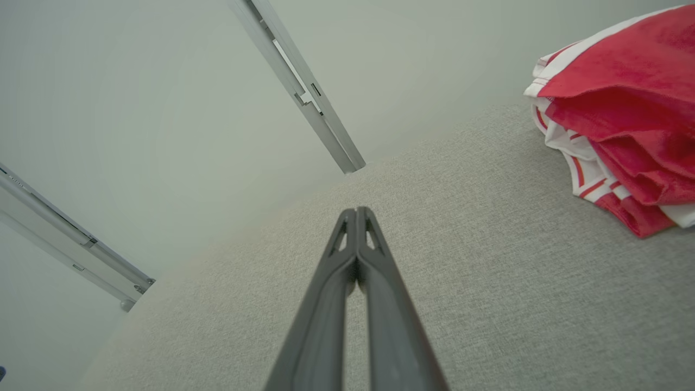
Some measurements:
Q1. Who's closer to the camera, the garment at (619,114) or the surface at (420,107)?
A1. garment at (619,114)

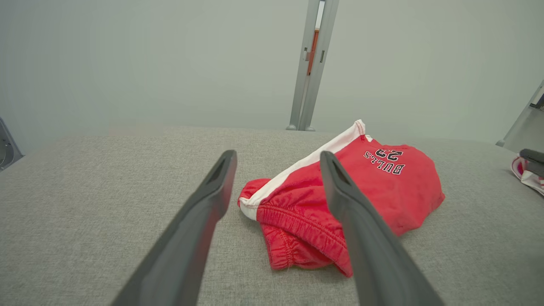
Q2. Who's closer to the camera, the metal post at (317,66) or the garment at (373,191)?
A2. garment

